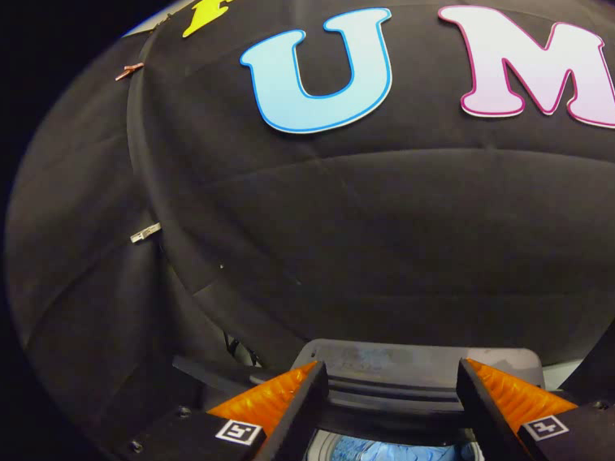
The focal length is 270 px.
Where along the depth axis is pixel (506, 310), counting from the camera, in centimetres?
48.3cm

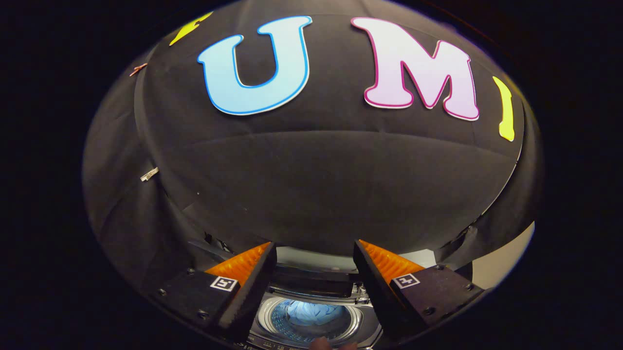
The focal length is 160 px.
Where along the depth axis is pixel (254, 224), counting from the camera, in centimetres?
67.1cm

